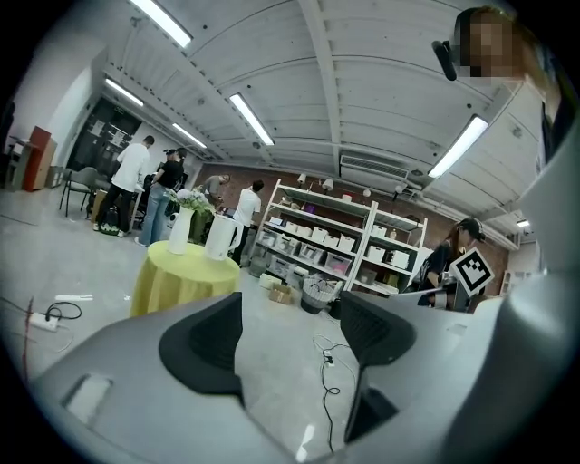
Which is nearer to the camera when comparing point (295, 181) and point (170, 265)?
point (170, 265)

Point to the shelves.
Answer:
(327, 246)

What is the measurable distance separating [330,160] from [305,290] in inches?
106.76

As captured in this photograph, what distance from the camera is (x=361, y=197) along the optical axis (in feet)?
9.07

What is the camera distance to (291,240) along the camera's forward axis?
7.857 ft

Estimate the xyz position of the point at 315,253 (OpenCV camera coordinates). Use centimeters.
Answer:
(43.2, 40.3, 232.3)

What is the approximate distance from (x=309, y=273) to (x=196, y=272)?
2149 mm

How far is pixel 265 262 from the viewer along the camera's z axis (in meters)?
2.37

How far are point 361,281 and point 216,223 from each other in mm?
2259

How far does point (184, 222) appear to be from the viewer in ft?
1.84

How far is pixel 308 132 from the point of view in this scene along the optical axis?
7.322 ft

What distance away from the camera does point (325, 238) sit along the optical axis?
7.628 feet

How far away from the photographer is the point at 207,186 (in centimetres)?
230.7

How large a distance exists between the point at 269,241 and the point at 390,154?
2.57 m

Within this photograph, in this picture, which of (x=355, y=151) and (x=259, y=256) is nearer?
(x=355, y=151)

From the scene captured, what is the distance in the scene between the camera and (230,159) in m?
4.34

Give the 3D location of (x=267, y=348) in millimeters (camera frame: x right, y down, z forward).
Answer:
(-186, 959, 894)

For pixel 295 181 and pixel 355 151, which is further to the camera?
pixel 295 181
